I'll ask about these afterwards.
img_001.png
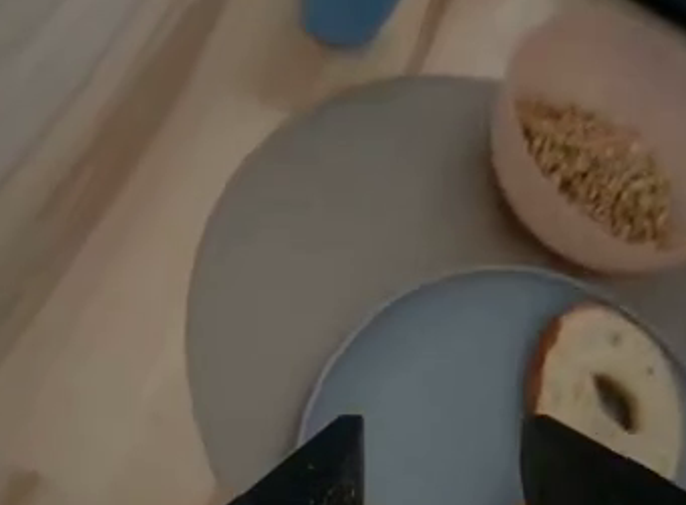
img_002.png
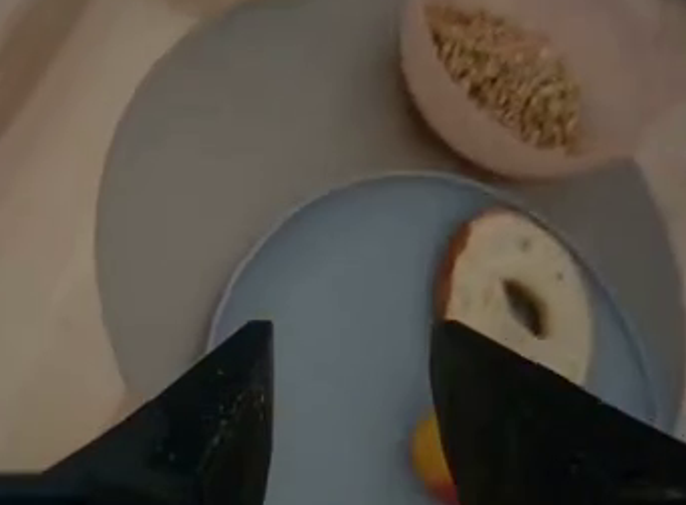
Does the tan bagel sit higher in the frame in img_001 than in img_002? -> no
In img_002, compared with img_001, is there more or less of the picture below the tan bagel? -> more
